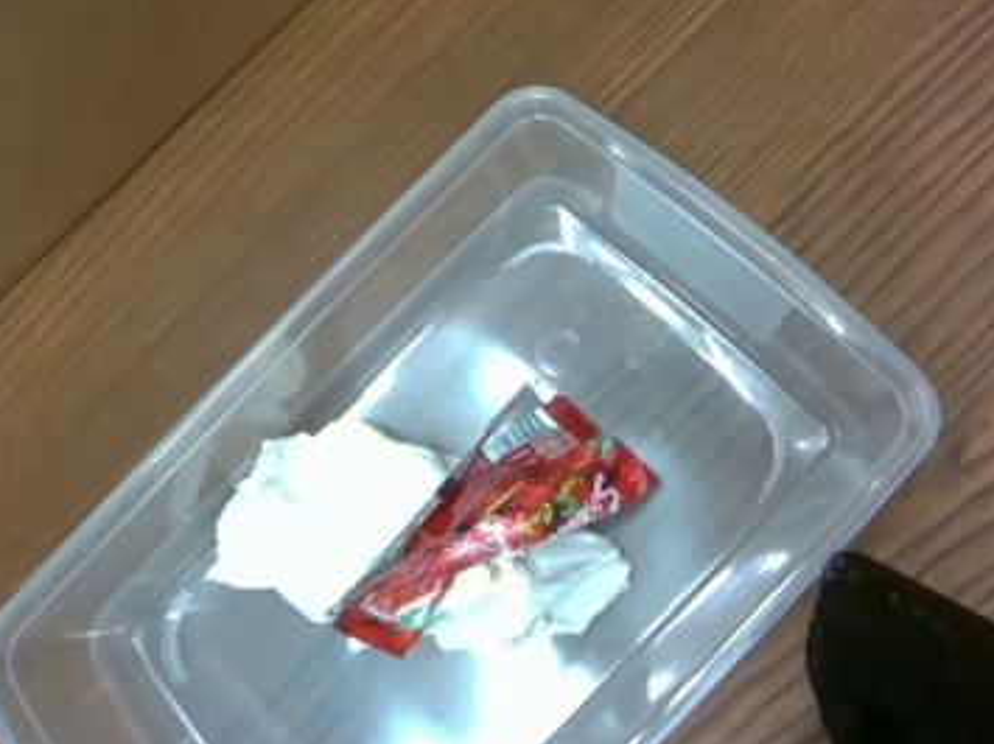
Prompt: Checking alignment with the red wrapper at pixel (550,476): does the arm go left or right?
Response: Right for the red wrapper at pixel (550,476).

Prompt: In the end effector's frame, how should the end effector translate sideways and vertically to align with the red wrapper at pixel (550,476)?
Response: The gripper should go 3 in to the right and 6 in down.

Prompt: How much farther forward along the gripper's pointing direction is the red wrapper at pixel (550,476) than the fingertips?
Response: The red wrapper at pixel (550,476): 9 in.

